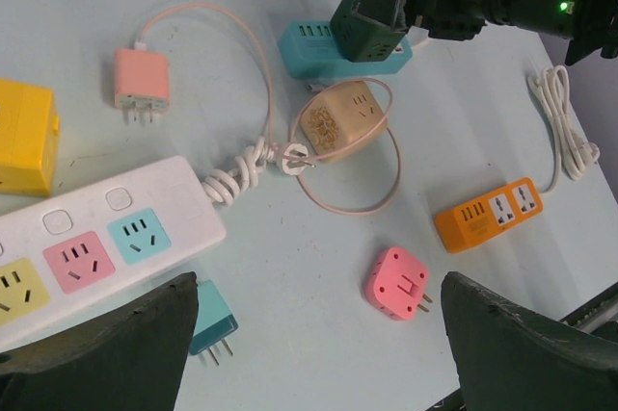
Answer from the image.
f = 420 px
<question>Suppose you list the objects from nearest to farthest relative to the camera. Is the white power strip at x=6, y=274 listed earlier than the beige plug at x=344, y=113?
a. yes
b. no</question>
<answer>a</answer>
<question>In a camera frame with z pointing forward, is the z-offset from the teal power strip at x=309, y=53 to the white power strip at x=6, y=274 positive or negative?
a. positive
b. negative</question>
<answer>b</answer>
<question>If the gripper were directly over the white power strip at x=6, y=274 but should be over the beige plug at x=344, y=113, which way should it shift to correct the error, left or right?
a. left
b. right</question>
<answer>b</answer>
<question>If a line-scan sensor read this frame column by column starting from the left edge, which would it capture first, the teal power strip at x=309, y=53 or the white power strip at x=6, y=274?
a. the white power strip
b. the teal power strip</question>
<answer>a</answer>
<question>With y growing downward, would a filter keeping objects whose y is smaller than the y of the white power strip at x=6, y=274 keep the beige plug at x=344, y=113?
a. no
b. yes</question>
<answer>b</answer>
